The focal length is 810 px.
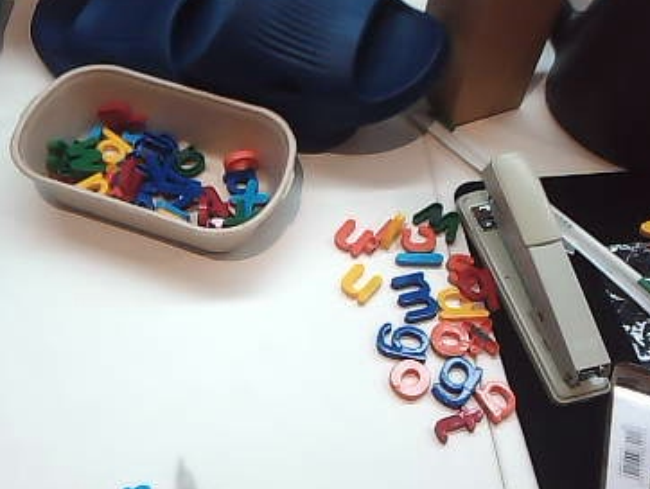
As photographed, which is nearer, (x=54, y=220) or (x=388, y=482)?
(x=388, y=482)

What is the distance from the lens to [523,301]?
536 mm

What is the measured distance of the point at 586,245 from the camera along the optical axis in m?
0.568

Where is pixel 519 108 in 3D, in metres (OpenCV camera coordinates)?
(0.155, -0.108, 0.656)

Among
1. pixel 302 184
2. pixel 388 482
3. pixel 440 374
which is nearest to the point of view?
pixel 388 482

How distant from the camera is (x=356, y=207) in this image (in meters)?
0.586

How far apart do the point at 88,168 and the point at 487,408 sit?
311mm

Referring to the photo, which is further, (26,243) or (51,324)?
(26,243)

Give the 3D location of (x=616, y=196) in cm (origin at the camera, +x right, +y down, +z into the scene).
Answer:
(21.0, -3.5, 60.2)

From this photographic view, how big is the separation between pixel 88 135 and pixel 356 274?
224 millimetres

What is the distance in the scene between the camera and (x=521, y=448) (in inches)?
19.47

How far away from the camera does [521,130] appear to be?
643 mm

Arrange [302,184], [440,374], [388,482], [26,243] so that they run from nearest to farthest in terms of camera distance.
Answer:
[388,482], [440,374], [26,243], [302,184]

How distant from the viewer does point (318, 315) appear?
534 millimetres

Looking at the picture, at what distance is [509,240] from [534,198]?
3.3 centimetres

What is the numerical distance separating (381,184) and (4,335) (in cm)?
27.9

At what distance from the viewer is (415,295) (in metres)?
0.542

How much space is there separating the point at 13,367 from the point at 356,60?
1.006 feet

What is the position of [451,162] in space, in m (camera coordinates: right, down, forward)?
(0.095, -0.062, 0.616)

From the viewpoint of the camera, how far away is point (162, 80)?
57.7 centimetres

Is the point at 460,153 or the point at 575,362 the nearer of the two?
the point at 575,362

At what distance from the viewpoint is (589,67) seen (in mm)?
607

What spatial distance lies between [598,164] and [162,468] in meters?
0.387
